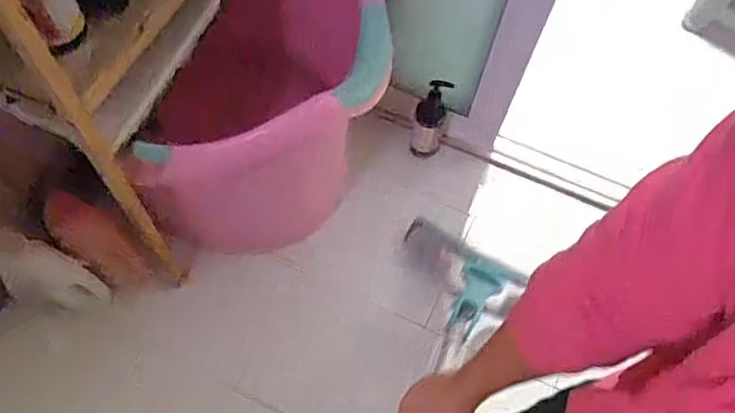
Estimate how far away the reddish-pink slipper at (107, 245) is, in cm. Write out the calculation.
Opposite edges: (47, 196), (154, 277)
Real size parallel to the image plane ≈ 27.7 cm
Size in pixels = √((154 − 47)² + (277 − 196)²) = 134 px
Focal length ≈ 610 px
Depth = focal length × real size / size in pixels = 610 × 27.7 / 134 = 126.1 cm
